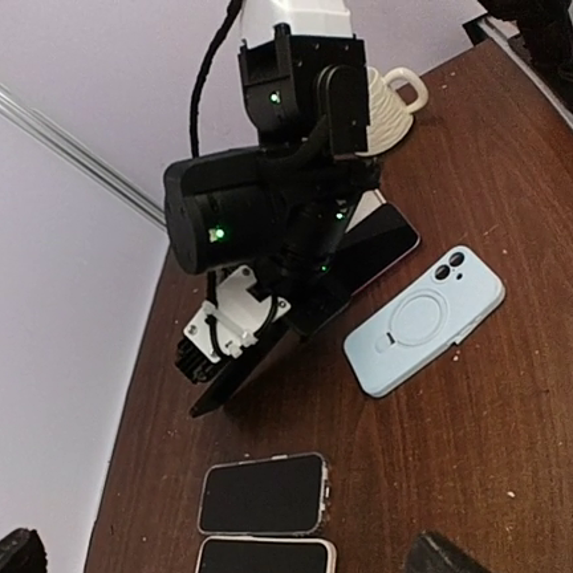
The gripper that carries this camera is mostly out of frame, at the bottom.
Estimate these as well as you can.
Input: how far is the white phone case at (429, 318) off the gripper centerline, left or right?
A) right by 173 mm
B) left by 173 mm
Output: A
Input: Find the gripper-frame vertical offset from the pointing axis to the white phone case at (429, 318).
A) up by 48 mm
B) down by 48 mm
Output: B
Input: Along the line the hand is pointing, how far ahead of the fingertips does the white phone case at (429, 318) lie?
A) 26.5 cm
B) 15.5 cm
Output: A
